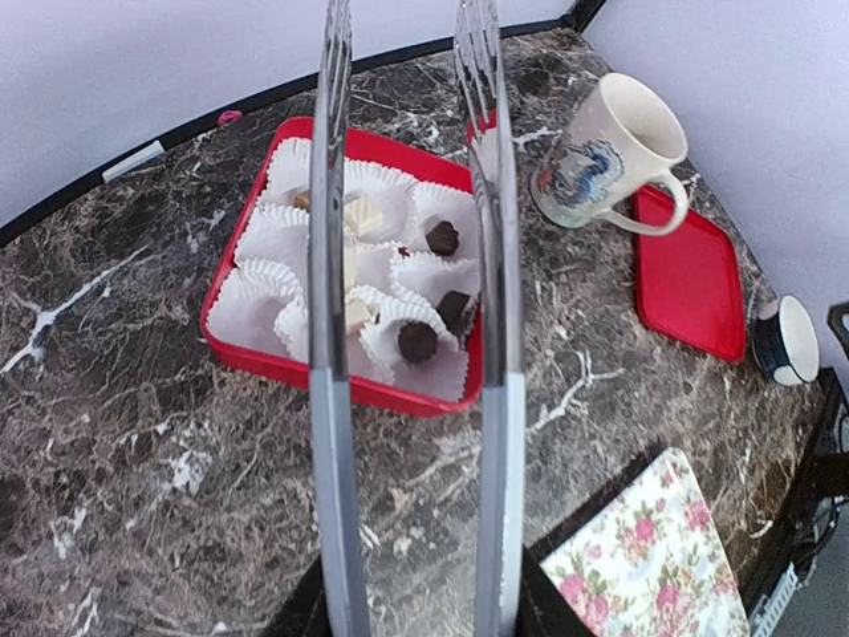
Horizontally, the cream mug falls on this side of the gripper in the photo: right
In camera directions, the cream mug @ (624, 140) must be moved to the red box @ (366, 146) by 20 centimetres left, 0 centimetres down and 3 centimetres forward.
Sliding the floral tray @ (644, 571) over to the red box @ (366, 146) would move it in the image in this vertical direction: up.
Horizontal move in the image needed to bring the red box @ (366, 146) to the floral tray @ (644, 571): right.
